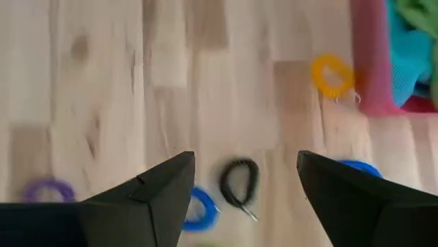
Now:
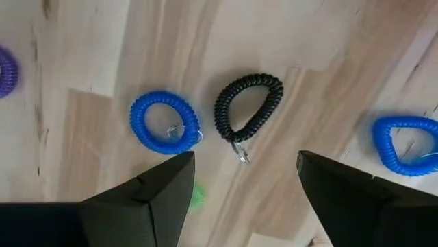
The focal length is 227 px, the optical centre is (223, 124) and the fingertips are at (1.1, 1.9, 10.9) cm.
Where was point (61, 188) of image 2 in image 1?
out of view
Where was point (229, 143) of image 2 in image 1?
[240, 209]
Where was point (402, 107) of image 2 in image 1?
[330, 156]
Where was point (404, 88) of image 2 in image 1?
[325, 145]
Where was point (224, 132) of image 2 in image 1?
[233, 203]
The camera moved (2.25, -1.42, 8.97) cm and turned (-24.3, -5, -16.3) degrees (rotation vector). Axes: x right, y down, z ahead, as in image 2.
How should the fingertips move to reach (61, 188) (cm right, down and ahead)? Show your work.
In image 1: out of view, so can't triangulate
Estimated depth ≈ 18.5 cm
Right of the camera ≈ -13.4 cm
Down from the camera ≈ 5.3 cm
From the fingertips = (right, down, depth) - fingertips = (-13.4, 5.3, 18.5) - (1.1, 1.9, 10.9) = (-14.5, 3.4, 7.6) cm
Between the fingers? no
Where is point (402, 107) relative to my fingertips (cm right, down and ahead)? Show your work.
In image 1: (330, 156)
Lens distortion: small
Without the rotation = (330, 156) rotated by (24.3, 5, 16.3) degrees = (355, 92)
Disparity in x = 355 - 402 = -47 px
Pixels from centre = 355 - 223 = 132 px
Depth = (focal length × move right - pixels from centre × move ahead) / disparity = (227 × 2.25 - 132 × 8.97) / (-47) = (510.75 - 1184.04) / (-47) = -673.29 / (-47) = 14.3 cm
Right of the camera ≈ 11.5 cm
Down from the camera ≈ -1.1 cm
From the fingertips = (right, down, depth) - fingertips = (11.5, -1.1, 14.3) - (1.1, 1.9, 10.9) = (10.4, -3.0, 3.4) cm
Between the fingers? no
